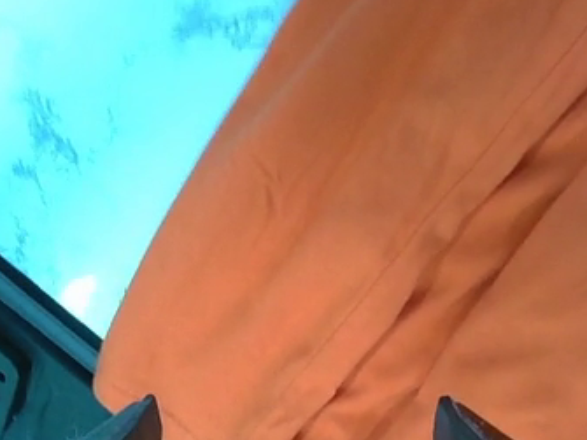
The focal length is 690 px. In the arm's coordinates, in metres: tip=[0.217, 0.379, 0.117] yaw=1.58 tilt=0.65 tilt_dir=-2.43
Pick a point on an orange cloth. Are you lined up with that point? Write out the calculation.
Orange cloth: pixel (535, 170)
Where the gripper would land if it went straight down: (417, 293)
Gap right in the picture ≈ 0.032 m
Gap up in the picture ≈ 0.042 m
Picture right, in the arm's axes = (cos(yaw), sin(yaw)) = (cos(1.58), sin(1.58)) = (-0.009, 1.000)
Picture up, in the arm's axes = (-sin(yaw), cos(yaw)) = (-1.000, -0.009)
Move = gap right × picture right + gap up × picture up = 0.032 × (-0.009, 1.000) + 0.042 × (-1.000, -0.009) = (-0.042, 0.032) m
Goal = tip + move = (0.217, 0.379) + (-0.042, 0.032) = (0.175, 0.411) m
Length of the move = √((-0.042)² + 0.032²) = 0.053 m
Lined up (within 0.02 m)? 0.053 ≥ 0.02, so no
